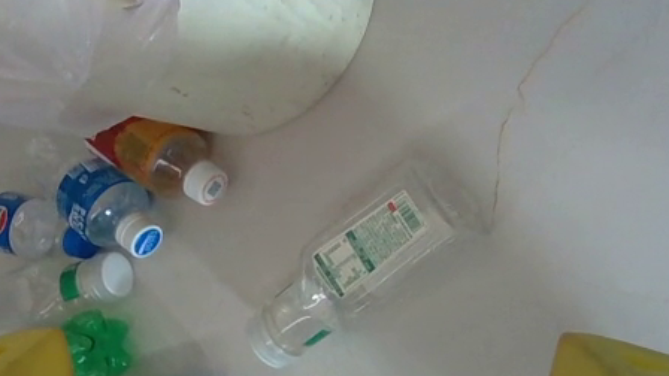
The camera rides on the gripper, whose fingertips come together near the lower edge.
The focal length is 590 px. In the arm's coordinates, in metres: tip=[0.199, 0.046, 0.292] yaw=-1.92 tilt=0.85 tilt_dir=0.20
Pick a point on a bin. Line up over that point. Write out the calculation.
Bin: at (277, 2)
Going straight down, the gripper lands at: (563, 308)
Offset right in the picture ≈ -0.122 m
Offset up in the picture ≈ 0.168 m
Picture right, in the arm's axes = (cos(yaw), sin(yaw)) = (cos(-1.92), sin(-1.92)) = (-0.342, -0.940)
Picture up, in the arm's axes = (-sin(yaw), cos(yaw)) = (0.940, -0.342)
Move = offset right · picture right + offset up · picture up = -0.122 · (-0.342, -0.940) + 0.168 · (0.940, -0.342) = (0.200, 0.057) m
Target = tip + move = (0.199, 0.046) + (0.200, 0.057) = (0.399, 0.103) m
Distance to move = √(0.200² + 0.057²) = 0.208 m
Lined up to begin with (within 0.02 m)? 0.208 ≥ 0.02, so no
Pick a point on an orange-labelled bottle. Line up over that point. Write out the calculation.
Orange-labelled bottle: at (165, 154)
Going straight down, the gripper lands at: (563, 308)
Offset right in the picture ≈ -0.264 m
Offset up in the picture ≈ 0.108 m
Picture right, in the arm's axes = (cos(yaw), sin(yaw)) = (cos(-1.92), sin(-1.92)) = (-0.342, -0.940)
Picture up, in the arm's axes = (-sin(yaw), cos(yaw)) = (0.940, -0.342)
Move = offset right · picture right + offset up · picture up = -0.264 · (-0.342, -0.940) + 0.108 · (0.940, -0.342) = (0.192, 0.211) m
Target = tip + move = (0.199, 0.046) + (0.192, 0.211) = (0.391, 0.257) m
Distance to move = √(0.192² + 0.211²) = 0.285 m
Lined up to begin with (within 0.02 m)? 0.285 ≥ 0.02, so no
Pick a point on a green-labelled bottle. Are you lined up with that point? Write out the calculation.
Green-labelled bottle: at (359, 255)
Going straight down, the gripper lands at: (563, 308)
Offset right in the picture ≈ -0.098 m
Offset up in the picture ≈ 0.029 m
Picture right, in the arm's axes = (cos(yaw), sin(yaw)) = (cos(-1.92), sin(-1.92)) = (-0.342, -0.940)
Picture up, in the arm's axes = (-sin(yaw), cos(yaw)) = (0.940, -0.342)
Move = offset right · picture right + offset up · picture up = -0.098 · (-0.342, -0.940) + 0.029 · (0.940, -0.342) = (0.061, 0.082) m
Target = tip + move = (0.199, 0.046) + (0.061, 0.082) = (0.260, 0.128) m
Distance to move = √(0.061² + 0.082²) = 0.102 m
Lined up (within 0.02 m)? 0.102 ≥ 0.02, so no
